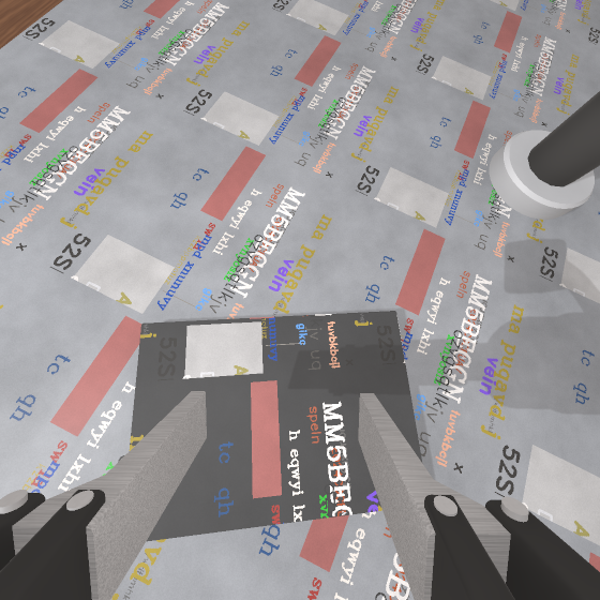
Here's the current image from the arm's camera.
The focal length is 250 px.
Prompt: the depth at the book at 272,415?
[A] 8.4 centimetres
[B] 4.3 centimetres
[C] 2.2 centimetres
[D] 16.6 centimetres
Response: [D]

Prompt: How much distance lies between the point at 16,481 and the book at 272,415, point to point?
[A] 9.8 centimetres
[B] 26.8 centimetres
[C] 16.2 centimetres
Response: [C]

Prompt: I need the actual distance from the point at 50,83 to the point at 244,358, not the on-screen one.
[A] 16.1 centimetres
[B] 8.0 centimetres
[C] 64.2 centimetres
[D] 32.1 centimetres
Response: [D]

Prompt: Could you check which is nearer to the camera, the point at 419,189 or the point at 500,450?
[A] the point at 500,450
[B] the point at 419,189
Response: [A]

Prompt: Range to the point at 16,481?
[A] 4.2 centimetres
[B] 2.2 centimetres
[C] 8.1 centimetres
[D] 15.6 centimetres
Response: [D]

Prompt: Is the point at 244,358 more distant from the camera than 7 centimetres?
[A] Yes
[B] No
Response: [A]

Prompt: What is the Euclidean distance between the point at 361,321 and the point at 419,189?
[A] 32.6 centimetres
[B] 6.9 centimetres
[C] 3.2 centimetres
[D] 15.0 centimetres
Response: [D]

